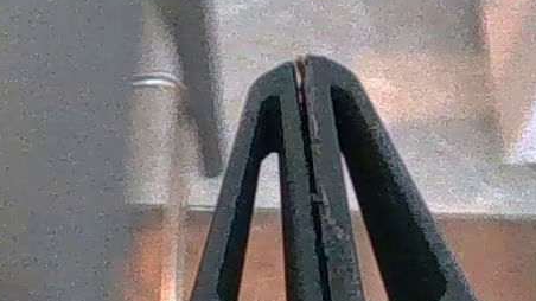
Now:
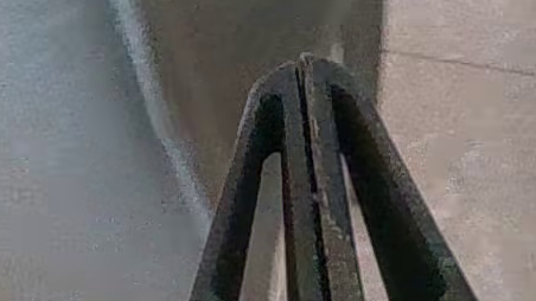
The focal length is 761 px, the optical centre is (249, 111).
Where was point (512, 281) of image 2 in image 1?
[369, 8]
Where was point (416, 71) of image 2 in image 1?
out of view
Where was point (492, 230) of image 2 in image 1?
out of view
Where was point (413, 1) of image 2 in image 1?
out of view
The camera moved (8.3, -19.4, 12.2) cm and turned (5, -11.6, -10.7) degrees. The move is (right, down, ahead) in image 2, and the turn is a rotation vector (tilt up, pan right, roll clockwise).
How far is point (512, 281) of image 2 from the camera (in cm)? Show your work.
Same point in image 1: (369, 8)
Lens distortion: small
With the camera's turn undone = (369, 8) rotated by (-5, 11.6, 10.7) degrees = (544, 111)
Disparity in y = 111 - 281 = -170 px
Pixels from centre = 111 - 111 = 0 px
Depth = (focal length * move down - pixels from centre * move ahead) / disparity = (761 * (-19.4) - 0 * 12.2) / (-170) = (-14763.4 - 0) / (-170) = -14763.4 / (-170) = 86.8 cm
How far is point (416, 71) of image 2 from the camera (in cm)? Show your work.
Same point in image 1: out of view, so can't triangulate
Depth ~ 108.0 cm
